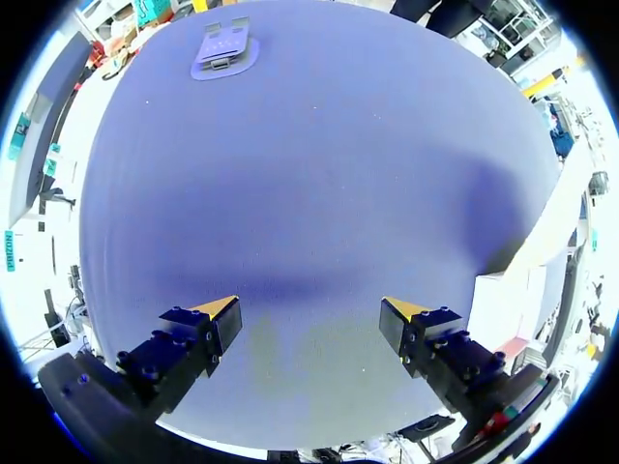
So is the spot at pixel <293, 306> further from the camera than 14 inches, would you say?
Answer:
no
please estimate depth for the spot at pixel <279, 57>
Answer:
It's about 16.9 centimetres away.
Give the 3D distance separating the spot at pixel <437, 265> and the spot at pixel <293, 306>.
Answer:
Roughly 14.1 centimetres.
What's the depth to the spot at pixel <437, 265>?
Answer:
17.0 centimetres or so.
